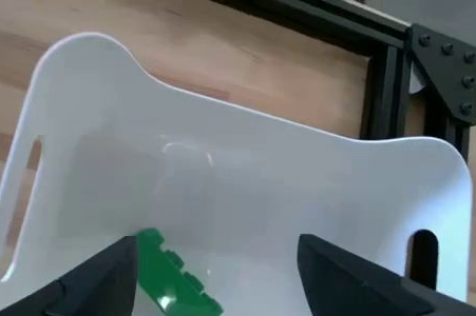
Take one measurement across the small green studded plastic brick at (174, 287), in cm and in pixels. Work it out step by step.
Physical span ≈ 2.4 cm
Edges: (155, 303), (190, 274)
Span in the image = √((190 - 155)² + (303 - 274)²) = 45 px
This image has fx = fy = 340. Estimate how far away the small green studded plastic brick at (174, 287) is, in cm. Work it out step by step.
Depth = focal length · physical span / span in the image = 340 · 2.4 / 45 = 18.1 cm
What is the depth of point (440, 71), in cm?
24.2
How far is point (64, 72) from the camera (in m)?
0.132
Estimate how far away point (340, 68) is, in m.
0.251
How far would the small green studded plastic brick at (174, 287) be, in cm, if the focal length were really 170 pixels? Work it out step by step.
Depth = focal length · physical span / span in the image = 170 · 2.4 / 45 = 9.1 cm
